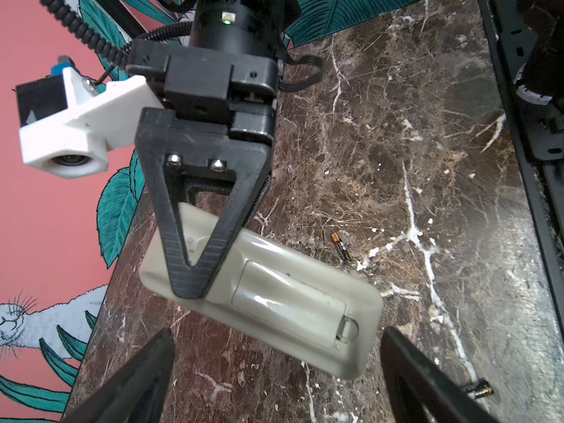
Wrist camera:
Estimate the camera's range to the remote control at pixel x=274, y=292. ~12.4 centimeters
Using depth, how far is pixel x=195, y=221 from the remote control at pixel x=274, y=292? ~5.5 centimeters
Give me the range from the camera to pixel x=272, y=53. ~13.8 centimeters
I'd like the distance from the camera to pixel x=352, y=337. ~12.4 centimeters
